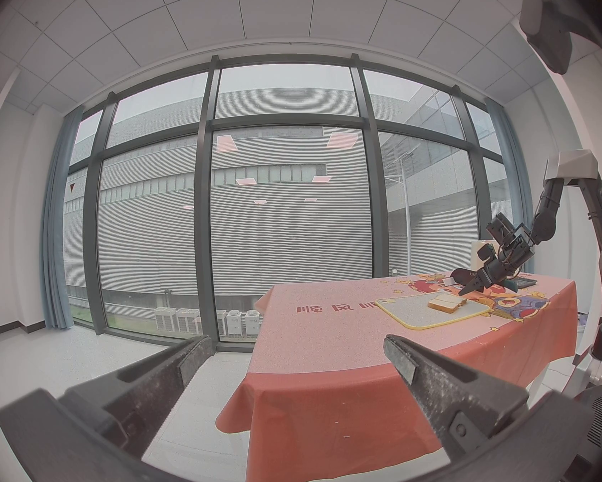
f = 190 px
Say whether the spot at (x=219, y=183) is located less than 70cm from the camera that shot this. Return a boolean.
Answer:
False
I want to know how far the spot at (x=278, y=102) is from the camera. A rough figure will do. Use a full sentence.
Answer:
The spot at (x=278, y=102) is at a depth of 151cm.
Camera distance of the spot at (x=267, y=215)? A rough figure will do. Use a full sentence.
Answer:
Seen from the camera, the spot at (x=267, y=215) lies at a depth of 152cm.
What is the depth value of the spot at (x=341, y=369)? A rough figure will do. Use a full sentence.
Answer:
The distance from the camera to the spot at (x=341, y=369) comes out to 22cm.
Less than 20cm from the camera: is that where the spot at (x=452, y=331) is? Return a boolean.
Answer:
False
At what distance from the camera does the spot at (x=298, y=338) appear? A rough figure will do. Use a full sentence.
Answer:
Seen from the camera, the spot at (x=298, y=338) lies at a depth of 31cm.
